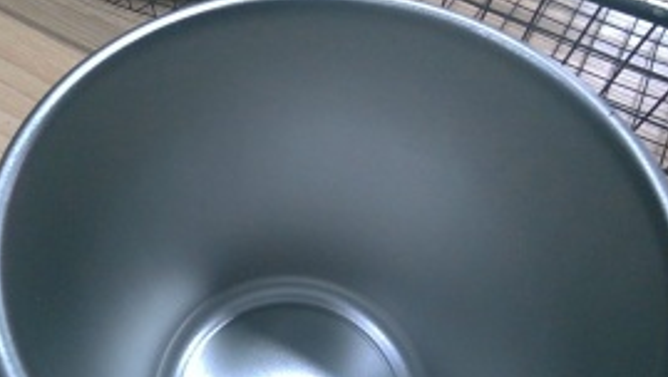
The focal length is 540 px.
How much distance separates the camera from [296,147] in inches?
4.02

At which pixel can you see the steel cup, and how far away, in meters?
(334, 281), 0.126 meters

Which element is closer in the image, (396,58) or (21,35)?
(396,58)

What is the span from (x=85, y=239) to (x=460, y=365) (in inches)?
2.80

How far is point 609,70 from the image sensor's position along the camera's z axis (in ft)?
0.826

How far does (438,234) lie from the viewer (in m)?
0.105

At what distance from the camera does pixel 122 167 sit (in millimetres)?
86

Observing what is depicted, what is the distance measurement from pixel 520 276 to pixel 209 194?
5.7cm

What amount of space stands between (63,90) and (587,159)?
3.02 inches

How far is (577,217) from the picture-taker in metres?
0.087

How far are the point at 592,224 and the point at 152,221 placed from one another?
71 mm

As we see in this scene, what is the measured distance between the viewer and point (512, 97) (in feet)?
0.299

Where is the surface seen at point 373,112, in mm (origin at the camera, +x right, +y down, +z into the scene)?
(7, -13, 100)

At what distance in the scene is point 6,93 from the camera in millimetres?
210

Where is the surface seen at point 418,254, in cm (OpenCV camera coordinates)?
(1.6, 1.3, 11.0)

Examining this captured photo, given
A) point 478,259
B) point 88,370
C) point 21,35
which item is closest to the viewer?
point 88,370

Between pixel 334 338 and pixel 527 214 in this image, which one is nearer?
pixel 527 214

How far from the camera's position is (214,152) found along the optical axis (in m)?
0.097
